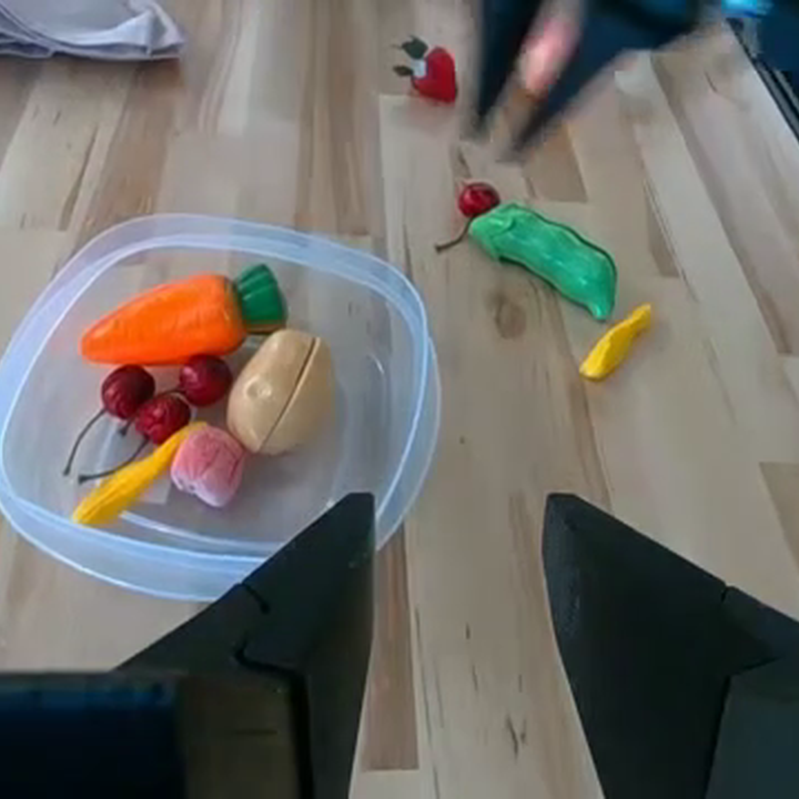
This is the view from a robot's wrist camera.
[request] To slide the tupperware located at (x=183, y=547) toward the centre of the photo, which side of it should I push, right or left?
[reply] left
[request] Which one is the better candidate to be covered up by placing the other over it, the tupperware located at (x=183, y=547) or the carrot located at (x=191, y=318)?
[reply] the carrot
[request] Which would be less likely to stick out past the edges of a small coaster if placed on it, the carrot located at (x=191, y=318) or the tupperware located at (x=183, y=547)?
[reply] the carrot
